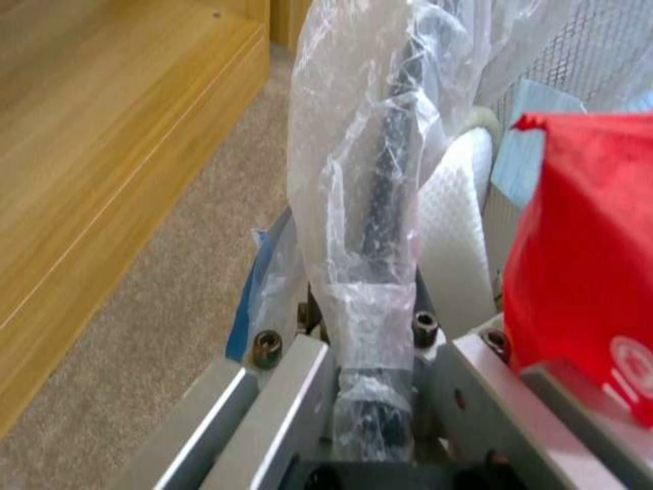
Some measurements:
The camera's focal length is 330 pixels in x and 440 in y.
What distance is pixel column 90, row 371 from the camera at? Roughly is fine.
The camera is 0.36 m from pixel column 90, row 371.
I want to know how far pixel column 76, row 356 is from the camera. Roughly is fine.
Somewhere near 0.37 m.
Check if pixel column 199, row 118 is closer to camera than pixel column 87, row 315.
No
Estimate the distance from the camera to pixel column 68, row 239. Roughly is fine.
0.34 m.
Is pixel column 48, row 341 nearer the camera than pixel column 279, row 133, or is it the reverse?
Looks like pixel column 48, row 341.
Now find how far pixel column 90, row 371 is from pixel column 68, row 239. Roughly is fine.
They're about 0.11 m apart.
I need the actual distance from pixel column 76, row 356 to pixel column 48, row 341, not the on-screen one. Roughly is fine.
roughly 0.03 m
